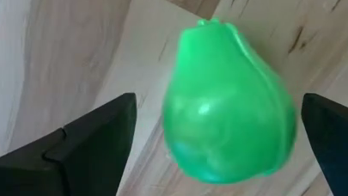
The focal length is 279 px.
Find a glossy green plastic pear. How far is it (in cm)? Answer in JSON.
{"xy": [224, 108], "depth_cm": 9.2}
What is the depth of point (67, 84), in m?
0.137
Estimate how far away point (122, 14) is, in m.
0.122
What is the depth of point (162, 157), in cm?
15.0
